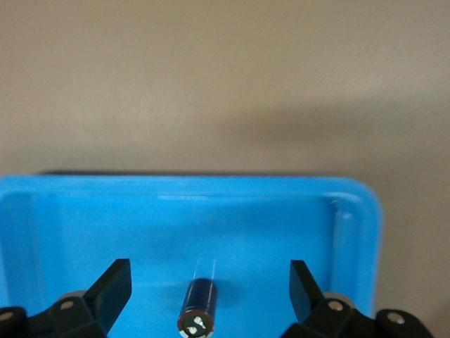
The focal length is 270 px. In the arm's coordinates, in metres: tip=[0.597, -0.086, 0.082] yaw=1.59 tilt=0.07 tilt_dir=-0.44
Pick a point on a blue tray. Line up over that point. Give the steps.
Blue tray: at (232, 230)
Where the gripper would land: (218, 226)
Error right in the image ≈ 0.013 m
Error up in the image ≈ -0.004 m
Image right, in the arm's axes = (cos(yaw), sin(yaw)) = (cos(1.59), sin(1.59)) = (-0.019, 1.000)
Image up, in the arm's axes = (-sin(yaw), cos(yaw)) = (-1.000, -0.019)
Move = error right · image right + error up · image up = 0.013 · (-0.019, 1.000) + (-0.004) · (-1.000, -0.019) = (0.004, 0.013) m
Target = tip + move = (0.597, -0.086) + (0.004, 0.013) = (0.601, -0.073) m
Distance to move = √(0.004² + 0.013²) = 0.014 m
Already lined up (within 0.02 m)? 0.014 < 0.02, so yes
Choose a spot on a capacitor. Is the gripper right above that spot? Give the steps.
Capacitor: at (195, 320)
Where the gripper would land: (218, 226)
Error right in the image ≈ -0.015 m
Error up in the image ≈ -0.056 m
Image right, in the arm's axes = (cos(yaw), sin(yaw)) = (cos(1.59), sin(1.59)) = (-0.019, 1.000)
Image up, in the arm's axes = (-sin(yaw), cos(yaw)) = (-1.000, -0.019)
Move = error right · image right + error up · image up = -0.015 · (-0.019, 1.000) + (-0.056) · (-1.000, -0.019) = (0.056, -0.014) m
Target = tip + move = (0.597, -0.086) + (0.056, -0.014) = (0.653, -0.100) m
Distance to move = √(0.056² + (-0.014)²) = 0.058 m
Lined up (within 0.02 m)? 0.058 ≥ 0.02, so no
